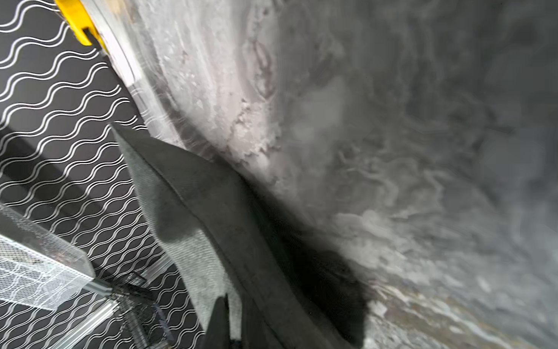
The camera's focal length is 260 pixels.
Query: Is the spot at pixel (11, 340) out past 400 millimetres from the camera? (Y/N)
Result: Y
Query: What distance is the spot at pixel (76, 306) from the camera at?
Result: approximately 798 millimetres
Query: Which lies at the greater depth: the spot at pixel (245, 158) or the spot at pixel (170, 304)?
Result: the spot at pixel (170, 304)
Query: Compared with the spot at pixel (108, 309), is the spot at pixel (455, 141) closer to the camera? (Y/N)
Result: Y
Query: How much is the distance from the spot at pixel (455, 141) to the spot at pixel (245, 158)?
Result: approximately 113 millimetres
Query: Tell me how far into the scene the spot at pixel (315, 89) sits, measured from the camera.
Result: approximately 75 millimetres
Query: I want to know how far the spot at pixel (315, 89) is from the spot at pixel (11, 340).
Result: approximately 1158 millimetres
